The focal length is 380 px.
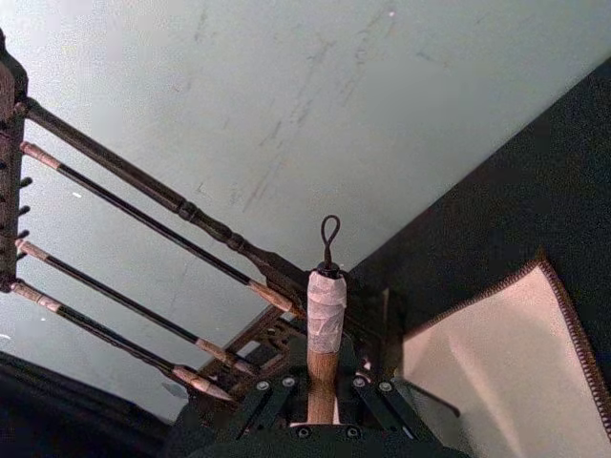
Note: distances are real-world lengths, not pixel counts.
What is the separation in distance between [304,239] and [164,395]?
68.6 cm

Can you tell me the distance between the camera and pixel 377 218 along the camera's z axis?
0.440m

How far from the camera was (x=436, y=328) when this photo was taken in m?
0.286

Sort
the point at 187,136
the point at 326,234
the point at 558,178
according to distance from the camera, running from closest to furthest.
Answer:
1. the point at 558,178
2. the point at 187,136
3. the point at 326,234

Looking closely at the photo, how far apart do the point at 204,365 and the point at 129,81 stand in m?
0.318

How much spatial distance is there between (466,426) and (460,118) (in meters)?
0.258

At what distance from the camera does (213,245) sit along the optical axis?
532 mm

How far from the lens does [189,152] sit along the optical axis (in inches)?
17.18

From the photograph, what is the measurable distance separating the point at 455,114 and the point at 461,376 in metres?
0.230

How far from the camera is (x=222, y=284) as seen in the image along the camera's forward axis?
58.6 centimetres

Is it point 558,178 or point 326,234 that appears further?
point 326,234

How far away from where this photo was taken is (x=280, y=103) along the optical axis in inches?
14.74

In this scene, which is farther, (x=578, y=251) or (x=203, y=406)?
(x=203, y=406)

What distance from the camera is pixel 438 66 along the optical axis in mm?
322

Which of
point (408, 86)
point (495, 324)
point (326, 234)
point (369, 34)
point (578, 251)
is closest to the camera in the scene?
point (578, 251)

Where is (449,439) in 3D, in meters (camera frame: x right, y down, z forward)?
(0.078, 0.113, 0.200)

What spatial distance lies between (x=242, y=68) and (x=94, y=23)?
0.494 ft

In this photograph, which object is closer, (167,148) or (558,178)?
(558,178)

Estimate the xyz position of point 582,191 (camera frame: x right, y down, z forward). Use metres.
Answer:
(0.180, -0.024, 0.239)

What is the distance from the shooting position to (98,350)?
836mm

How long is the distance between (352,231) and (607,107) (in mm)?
267

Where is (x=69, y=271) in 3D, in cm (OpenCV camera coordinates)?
(-21.1, 3.8, 33.6)

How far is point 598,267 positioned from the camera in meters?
0.203
